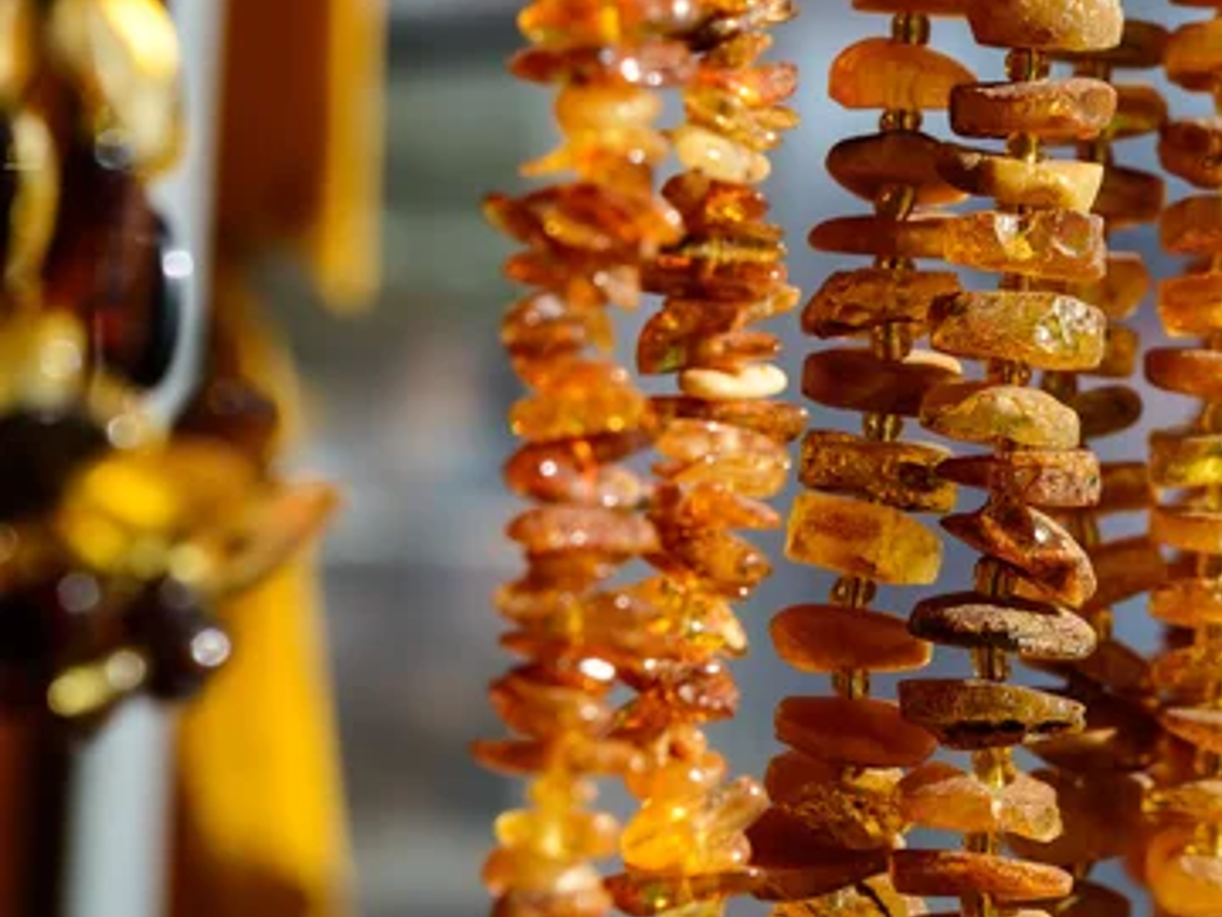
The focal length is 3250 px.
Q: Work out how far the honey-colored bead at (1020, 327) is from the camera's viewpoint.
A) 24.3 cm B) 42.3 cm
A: A) 24.3 cm
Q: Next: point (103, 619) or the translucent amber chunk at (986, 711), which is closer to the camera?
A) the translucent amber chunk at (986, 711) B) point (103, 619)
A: A) the translucent amber chunk at (986, 711)
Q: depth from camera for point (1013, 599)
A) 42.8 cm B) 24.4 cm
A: B) 24.4 cm
